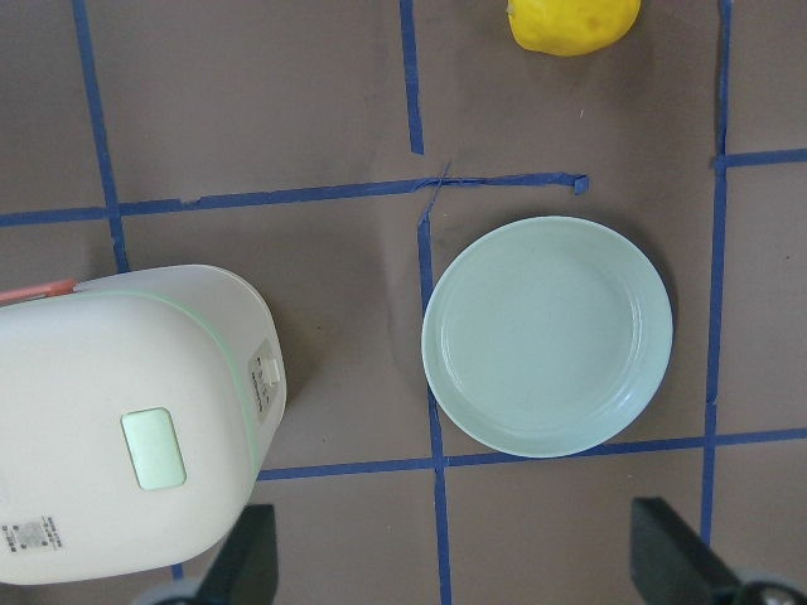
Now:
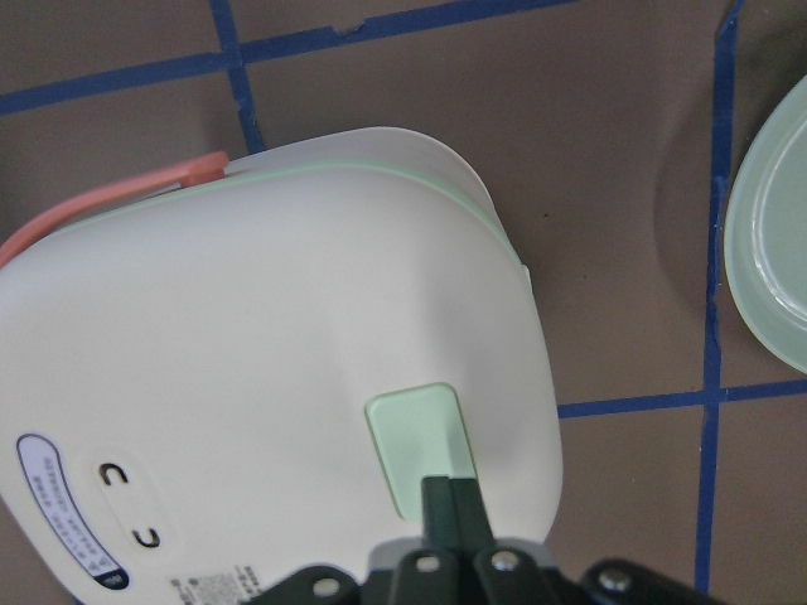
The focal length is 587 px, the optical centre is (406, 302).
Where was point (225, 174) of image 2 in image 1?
[73, 291]
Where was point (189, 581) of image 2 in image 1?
[13, 527]
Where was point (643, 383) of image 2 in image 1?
[390, 450]
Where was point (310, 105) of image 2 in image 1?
[163, 245]
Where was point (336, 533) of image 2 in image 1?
[102, 497]
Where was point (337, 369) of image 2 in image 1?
[106, 397]
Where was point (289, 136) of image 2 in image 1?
[147, 263]
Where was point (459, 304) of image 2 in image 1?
[175, 367]
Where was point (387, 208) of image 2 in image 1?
[143, 316]
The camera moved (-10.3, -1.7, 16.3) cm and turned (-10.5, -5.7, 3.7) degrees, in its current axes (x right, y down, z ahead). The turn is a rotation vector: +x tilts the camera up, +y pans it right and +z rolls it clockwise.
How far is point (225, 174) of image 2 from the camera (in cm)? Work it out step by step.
Same point in image 1: (73, 291)
Lens distortion: small
With the camera's turn undone = (73, 291) rotated by (10.5, 5.7, -3.7) degrees = (138, 204)
Parallax in x = 138 − 225 = -87 px
Pixels from centre = 138 − 406 = -268 px
Depth = (focal length × move right − pixels from centre × move ahead) ÷ parallax = (587 × (-10.3) − (-268) × 16.3) ÷ (-87) = (-6046.1 − (-4368.4)) ÷ (-87) = -1677.7 ÷ (-87) = 19.3 cm
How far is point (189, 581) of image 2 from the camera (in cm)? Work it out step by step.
Same point in image 1: (13, 527)
Lens distortion: small
With the camera's turn undone = (13, 527) rotated by (10.5, 5.7, -3.7) degrees = (120, 422)
Parallax in y = 422 − 581 = -159 px
Pixels from centre = 422 − 302 = 120 px
Depth = (focal length × move down − pixels from centre × move ahead) ÷ parallax = (587 × (-1.7) − 120 × 16.3) ÷ (-159) = (-997.9 − 1956) ÷ (-159) = -2953.9 ÷ (-159) = 18.6 cm
